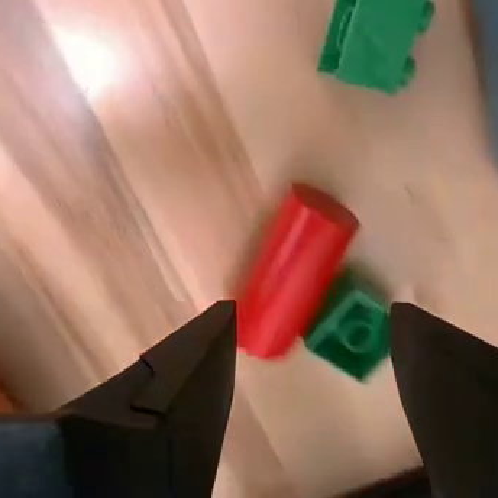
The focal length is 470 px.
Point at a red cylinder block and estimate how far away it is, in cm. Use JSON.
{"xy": [303, 251], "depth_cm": 15.9}
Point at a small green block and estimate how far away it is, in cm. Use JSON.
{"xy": [348, 339], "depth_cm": 18.4}
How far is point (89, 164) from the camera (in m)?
0.16
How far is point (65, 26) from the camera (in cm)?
14.6
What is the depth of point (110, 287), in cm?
18.4
